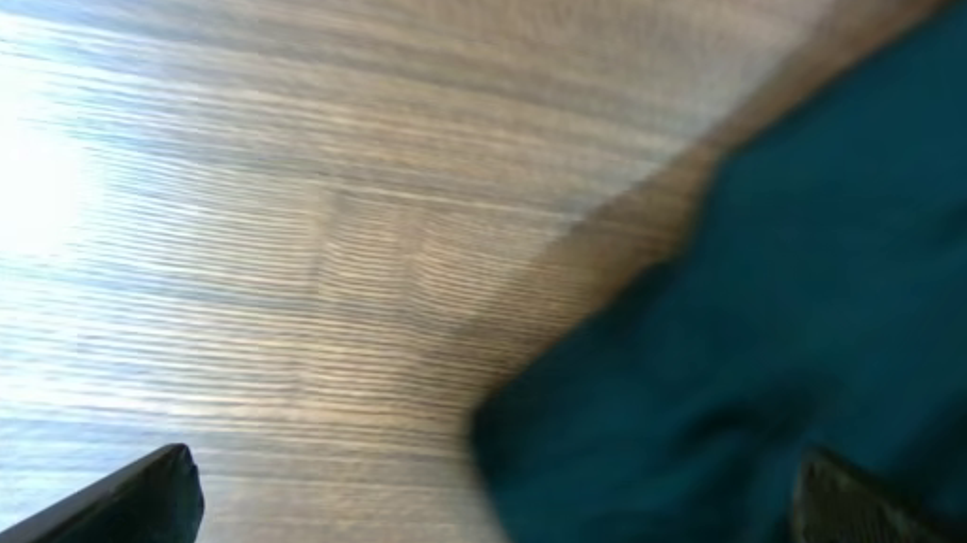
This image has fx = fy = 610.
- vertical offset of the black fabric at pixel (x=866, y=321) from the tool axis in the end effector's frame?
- Down 8.9 cm.
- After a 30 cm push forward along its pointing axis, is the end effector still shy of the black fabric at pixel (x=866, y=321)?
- No.
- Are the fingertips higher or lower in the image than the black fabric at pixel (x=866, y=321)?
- Lower.
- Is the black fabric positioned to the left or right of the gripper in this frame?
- Right.
